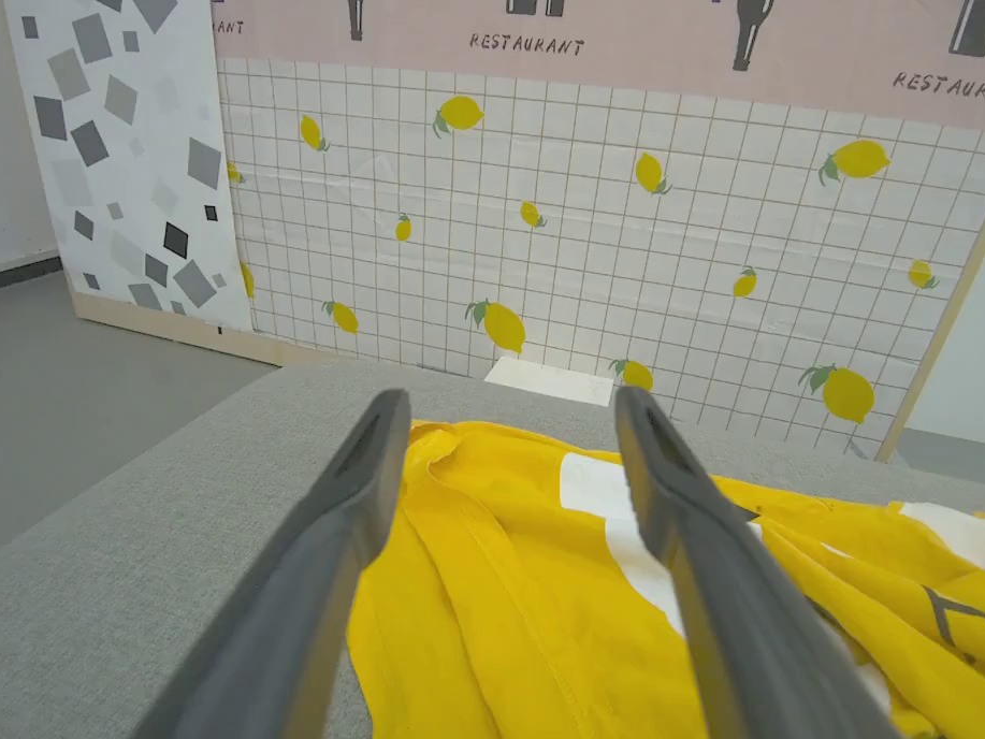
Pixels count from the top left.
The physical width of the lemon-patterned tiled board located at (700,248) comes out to 45.1 cm.
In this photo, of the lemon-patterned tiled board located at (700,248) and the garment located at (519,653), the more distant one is the lemon-patterned tiled board.
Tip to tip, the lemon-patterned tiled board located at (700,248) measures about 121.2 cm.
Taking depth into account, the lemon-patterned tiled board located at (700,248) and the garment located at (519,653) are 73.3 cm apart.
